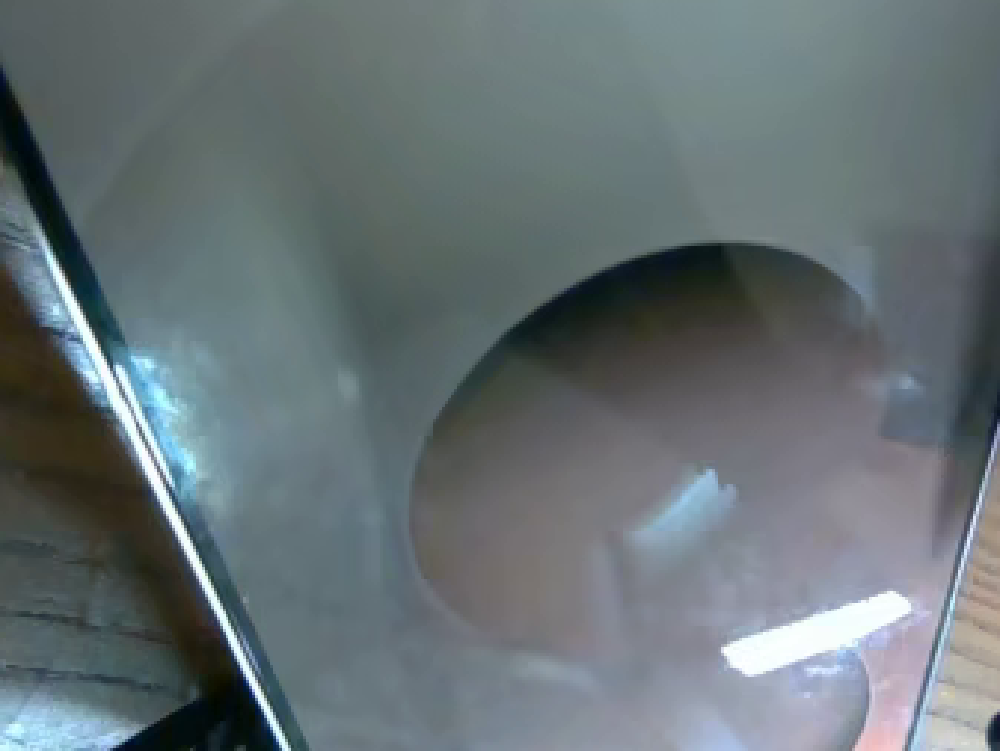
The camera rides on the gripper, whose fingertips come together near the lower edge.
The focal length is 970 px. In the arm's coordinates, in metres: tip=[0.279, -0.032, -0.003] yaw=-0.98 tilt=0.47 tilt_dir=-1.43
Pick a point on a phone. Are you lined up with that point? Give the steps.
Phone: pixel (541, 164)
Spot straight below the gripper: (591, 682)
Gap right in the image ≈ -0.002 m
Gap up in the image ≈ 0.058 m
Image right, in the arm's axes = (cos(yaw), sin(yaw)) = (cos(-0.98), sin(-0.98)) = (0.557, -0.830)
Image up, in the arm's axes = (-sin(yaw), cos(yaw)) = (0.830, 0.557)
Move = gap right × image right + gap up × image up = -0.002 × (0.557, -0.830) + 0.058 × (0.830, 0.557) = (0.047, 0.034) m
Target = tip + move = (0.279, -0.032) + (0.047, 0.034) = (0.326, 0.002) m
Length of the move = √(0.047² + 0.034²) = 0.058 m
Lined up (within 0.02 m)? 0.058 ≥ 0.02, so no
